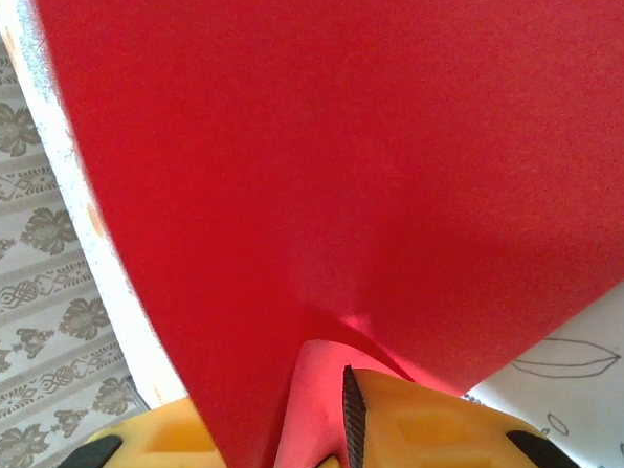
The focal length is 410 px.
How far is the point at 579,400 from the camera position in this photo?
76 mm

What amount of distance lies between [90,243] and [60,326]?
22.7cm

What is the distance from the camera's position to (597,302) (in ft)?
0.22

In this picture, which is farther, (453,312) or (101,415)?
(101,415)

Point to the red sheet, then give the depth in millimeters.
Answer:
[335,137], 78 millimeters

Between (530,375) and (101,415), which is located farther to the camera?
(101,415)

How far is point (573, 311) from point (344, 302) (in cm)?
4.3

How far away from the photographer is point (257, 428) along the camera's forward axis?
0.219 feet

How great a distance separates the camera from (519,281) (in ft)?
0.25

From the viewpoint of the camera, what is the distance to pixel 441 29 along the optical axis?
0.07m

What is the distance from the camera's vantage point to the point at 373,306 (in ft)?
0.31

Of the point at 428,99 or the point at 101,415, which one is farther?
the point at 101,415

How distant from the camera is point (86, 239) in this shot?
457 millimetres

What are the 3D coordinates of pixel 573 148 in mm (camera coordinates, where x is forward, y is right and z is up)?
(63, 40, 13)

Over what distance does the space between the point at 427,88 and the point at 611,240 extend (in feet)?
0.12

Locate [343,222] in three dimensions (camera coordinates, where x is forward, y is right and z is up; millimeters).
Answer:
(85, 7, 2)

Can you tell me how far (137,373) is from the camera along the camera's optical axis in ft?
1.69

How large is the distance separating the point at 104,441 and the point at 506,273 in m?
0.07
